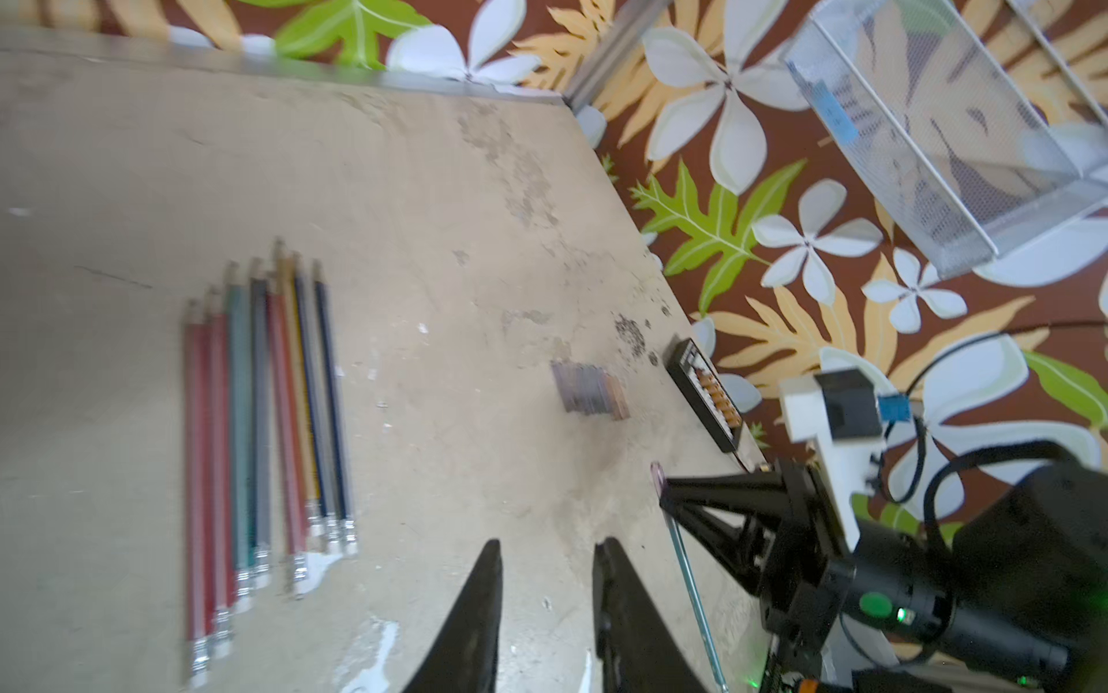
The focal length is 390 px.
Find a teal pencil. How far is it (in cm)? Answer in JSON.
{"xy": [236, 292], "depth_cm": 24.3}
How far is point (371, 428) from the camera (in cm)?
26.7
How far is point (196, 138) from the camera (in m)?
0.263
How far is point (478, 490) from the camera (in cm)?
29.9
